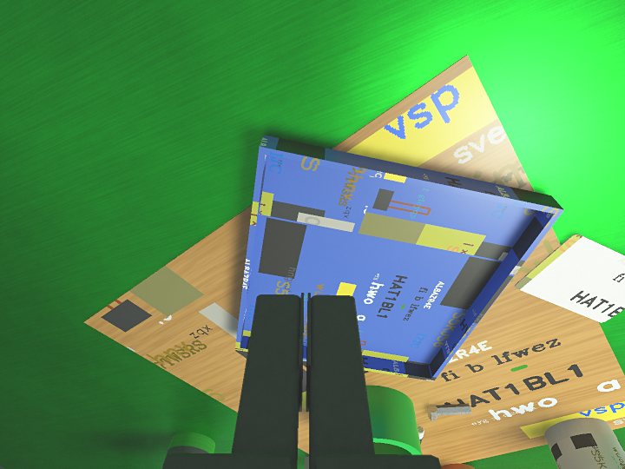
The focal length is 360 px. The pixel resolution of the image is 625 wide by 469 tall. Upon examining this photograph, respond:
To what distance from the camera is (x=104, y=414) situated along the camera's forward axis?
1.353ft

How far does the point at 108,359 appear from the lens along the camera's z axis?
34.3 centimetres

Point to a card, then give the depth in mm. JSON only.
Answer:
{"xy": [580, 279], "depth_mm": 251}

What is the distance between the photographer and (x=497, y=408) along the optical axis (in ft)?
1.188

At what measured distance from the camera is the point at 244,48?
17.4 centimetres

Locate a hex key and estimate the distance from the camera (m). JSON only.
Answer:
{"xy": [448, 410], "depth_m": 0.356}

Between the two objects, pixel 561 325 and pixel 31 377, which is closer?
pixel 561 325

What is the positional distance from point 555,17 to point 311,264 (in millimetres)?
183

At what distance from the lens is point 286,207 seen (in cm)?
22.4

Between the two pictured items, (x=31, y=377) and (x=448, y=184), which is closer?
(x=448, y=184)

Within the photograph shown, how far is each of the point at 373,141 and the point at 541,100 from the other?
84 mm

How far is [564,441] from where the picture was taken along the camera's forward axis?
0.361 m

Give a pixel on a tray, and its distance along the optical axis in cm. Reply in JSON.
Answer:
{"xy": [386, 248], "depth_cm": 24.0}

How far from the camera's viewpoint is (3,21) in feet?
0.564

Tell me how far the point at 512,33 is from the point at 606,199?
0.119 metres

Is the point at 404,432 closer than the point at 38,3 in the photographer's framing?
No

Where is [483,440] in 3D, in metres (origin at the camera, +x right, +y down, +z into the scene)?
(0.190, 0.229, 0.405)

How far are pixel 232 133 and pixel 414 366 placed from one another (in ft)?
0.798

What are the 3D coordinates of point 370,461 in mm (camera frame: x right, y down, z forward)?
(11, 41, 67)

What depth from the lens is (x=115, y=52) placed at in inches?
7.00
